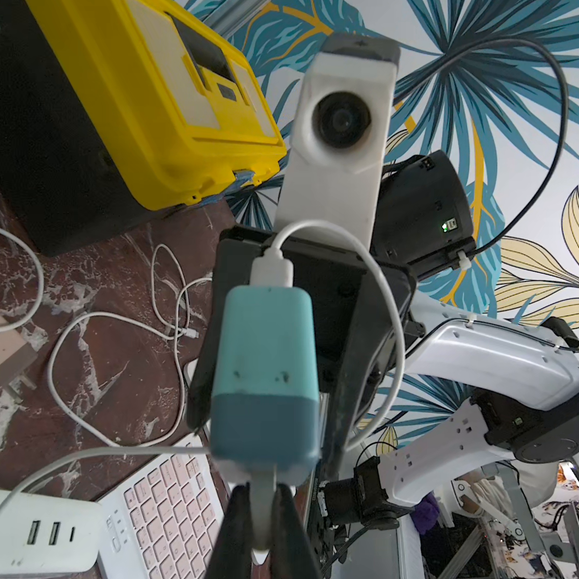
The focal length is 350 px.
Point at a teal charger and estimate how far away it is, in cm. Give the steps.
Pixel: (266, 384)
Opposite edges: (264, 471), (269, 286)
Span in the image = √((269 - 264)² + (471 - 286)²) = 185 px
Real span ≈ 4.6 cm
Depth = focal length × real span / span in the image = 350 × 4.6 / 185 = 8.7 cm
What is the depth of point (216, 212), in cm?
66.9
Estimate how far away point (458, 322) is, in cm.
30.7
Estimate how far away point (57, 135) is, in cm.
26.0
